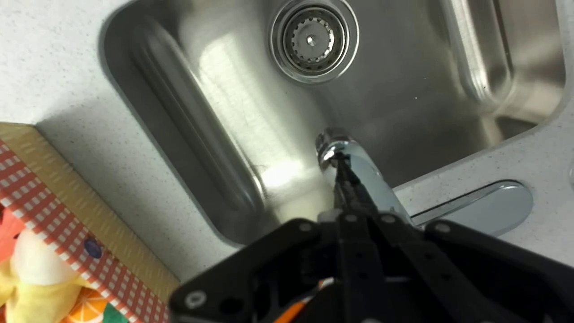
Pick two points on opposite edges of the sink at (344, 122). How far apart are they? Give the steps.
True size ~ 40.2 cm
Edge pixels: (138, 122), (545, 122)
Apparent size = 545 - 138 = 407 px
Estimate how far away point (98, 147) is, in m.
0.313
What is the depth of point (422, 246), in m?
0.102
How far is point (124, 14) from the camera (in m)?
0.291
